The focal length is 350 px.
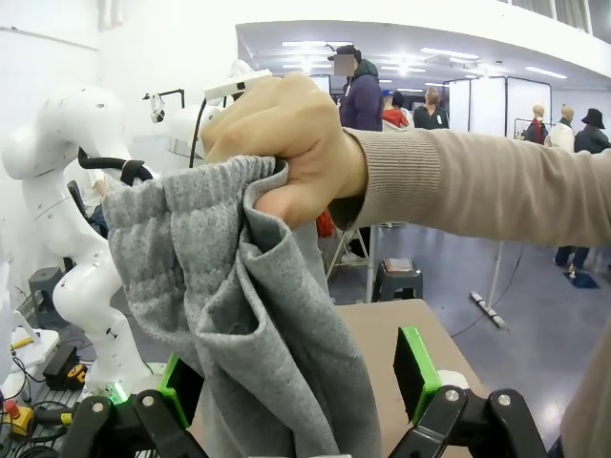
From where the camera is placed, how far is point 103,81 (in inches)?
128.38

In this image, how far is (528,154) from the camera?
283mm

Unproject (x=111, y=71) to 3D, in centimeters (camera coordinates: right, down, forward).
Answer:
(-224.2, -196.8, 324.1)

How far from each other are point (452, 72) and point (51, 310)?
275.16 inches

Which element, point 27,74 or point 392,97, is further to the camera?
point 392,97

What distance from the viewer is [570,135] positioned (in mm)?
2738

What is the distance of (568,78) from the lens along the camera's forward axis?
3.92m

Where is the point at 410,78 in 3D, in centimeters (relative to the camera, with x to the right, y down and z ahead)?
(210.3, -326.0, 624.2)

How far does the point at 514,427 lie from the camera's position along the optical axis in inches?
2.91

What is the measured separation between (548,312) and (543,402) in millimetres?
991

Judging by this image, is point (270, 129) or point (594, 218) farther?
point (594, 218)

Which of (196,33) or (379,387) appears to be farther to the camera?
(196,33)

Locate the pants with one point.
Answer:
(259,335)

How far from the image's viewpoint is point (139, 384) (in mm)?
760

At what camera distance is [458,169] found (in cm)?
25.9

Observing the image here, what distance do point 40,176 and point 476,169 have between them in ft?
2.69

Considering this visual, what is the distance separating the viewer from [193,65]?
11.084ft

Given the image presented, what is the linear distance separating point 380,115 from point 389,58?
3.73m
